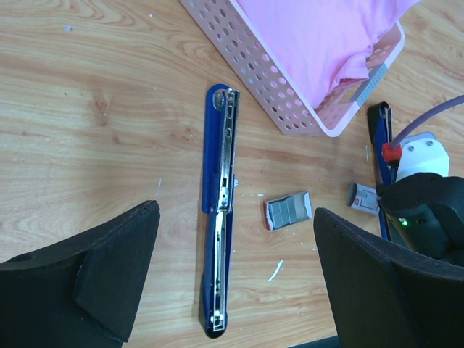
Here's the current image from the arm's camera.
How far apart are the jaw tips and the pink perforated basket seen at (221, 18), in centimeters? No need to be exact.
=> Around 23 cm, I'd say.
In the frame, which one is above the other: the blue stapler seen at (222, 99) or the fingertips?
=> In the frame, the blue stapler seen at (222, 99) is above the fingertips.
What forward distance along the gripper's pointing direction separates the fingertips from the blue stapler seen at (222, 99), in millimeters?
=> 191 mm forward.
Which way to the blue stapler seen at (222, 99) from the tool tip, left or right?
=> From what I can see, left.
